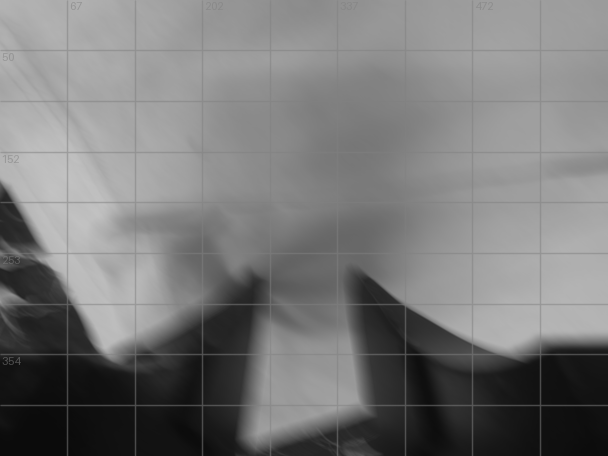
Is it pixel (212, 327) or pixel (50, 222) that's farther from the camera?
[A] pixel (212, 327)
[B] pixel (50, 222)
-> [B] pixel (50, 222)
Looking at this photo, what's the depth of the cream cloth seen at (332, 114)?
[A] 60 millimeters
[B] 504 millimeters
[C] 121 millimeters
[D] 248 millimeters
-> [C] 121 millimeters
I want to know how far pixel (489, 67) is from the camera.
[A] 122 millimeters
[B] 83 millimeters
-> [A] 122 millimeters
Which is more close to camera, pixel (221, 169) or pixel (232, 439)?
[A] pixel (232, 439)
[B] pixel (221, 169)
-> [A] pixel (232, 439)
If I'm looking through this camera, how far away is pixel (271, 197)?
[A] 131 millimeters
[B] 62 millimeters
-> [A] 131 millimeters
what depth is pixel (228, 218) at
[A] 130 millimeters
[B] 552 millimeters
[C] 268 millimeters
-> [A] 130 millimeters
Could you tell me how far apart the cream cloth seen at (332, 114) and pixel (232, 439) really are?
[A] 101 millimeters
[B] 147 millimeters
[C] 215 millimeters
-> [A] 101 millimeters
